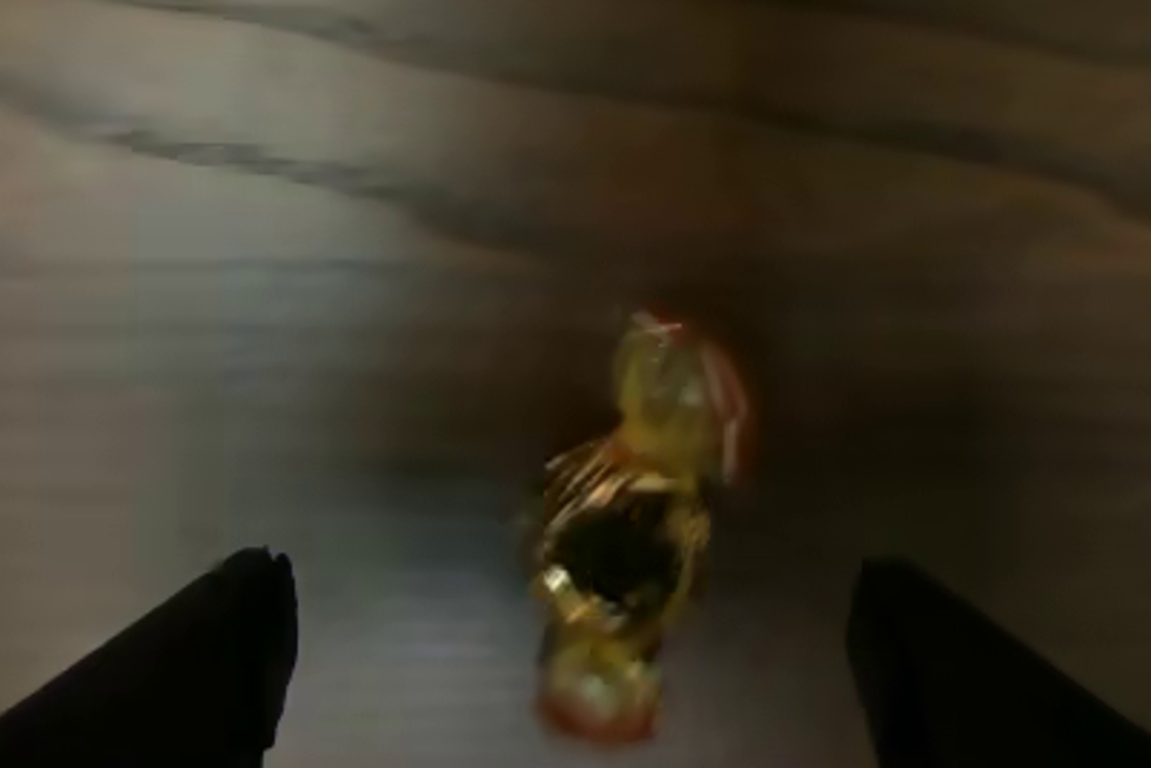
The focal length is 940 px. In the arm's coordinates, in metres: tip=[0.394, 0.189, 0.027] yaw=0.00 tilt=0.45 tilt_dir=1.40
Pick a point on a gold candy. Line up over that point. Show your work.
Gold candy: pixel (634, 517)
Going straight down, the gripper lands at: (593, 423)
Error right in the picture ≈ 0.006 m
Error up in the picture ≈ -0.010 m
Picture right, in the arm's axes = (cos(yaw), sin(yaw)) = (cos(0.00), sin(0.00)) = (1.000, 0.000)
Picture up, in the arm's axes = (-sin(yaw), cos(yaw)) = (0.000, 1.000)
Move = error right * picture right + error up * picture up = 0.006 * (1.000, 0.000) + (-0.010) * (0.000, 1.000) = (0.006, -0.010) m
New position = tip + move = (0.394, 0.189) + (0.006, -0.010) = (0.400, 0.179) m
Distance to move = sqrt(0.006^2 + (-0.010)^2) = 0.012 m
Already lined up (within 0.02 m)? 0.012 < 0.02, so yes
